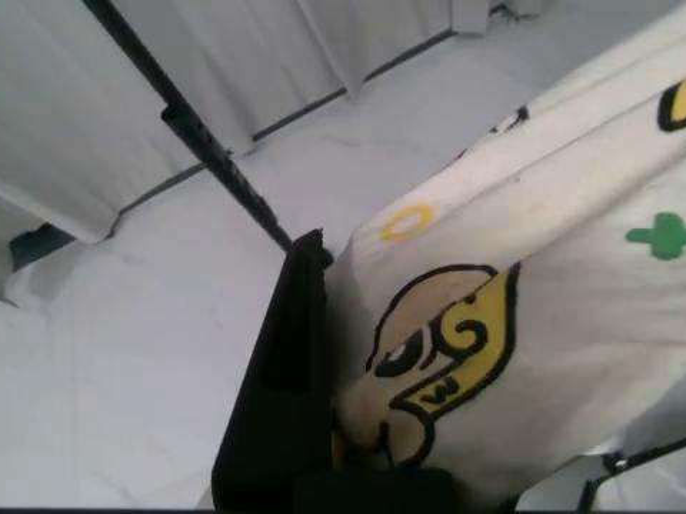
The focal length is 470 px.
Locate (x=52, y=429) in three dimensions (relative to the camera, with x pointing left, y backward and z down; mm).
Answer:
(842, -1257, 500)

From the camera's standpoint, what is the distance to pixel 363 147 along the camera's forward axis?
1372mm

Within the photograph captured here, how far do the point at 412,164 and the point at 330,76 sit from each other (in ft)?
1.293

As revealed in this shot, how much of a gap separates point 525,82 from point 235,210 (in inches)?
35.45

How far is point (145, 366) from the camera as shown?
1.261 meters

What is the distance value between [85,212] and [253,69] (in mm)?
700

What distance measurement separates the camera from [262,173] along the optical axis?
1.444 metres

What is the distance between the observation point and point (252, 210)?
699 mm

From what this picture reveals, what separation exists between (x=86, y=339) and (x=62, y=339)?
101 millimetres

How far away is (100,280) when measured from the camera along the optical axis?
1.445 meters

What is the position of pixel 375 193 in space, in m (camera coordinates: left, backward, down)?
(-0.085, -1.298, -0.176)

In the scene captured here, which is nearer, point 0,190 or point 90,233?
point 0,190

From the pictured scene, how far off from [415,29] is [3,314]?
1.660m

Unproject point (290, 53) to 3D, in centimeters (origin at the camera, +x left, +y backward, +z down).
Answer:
(15.4, -133.6, -59.2)

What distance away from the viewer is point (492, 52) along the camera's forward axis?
4.569ft

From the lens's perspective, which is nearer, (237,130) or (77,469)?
(77,469)

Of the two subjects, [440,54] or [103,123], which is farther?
[440,54]

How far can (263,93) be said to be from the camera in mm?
1408

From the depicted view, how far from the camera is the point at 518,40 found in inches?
54.48

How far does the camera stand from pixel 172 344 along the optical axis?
50.03 inches

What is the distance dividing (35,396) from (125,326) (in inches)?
14.04
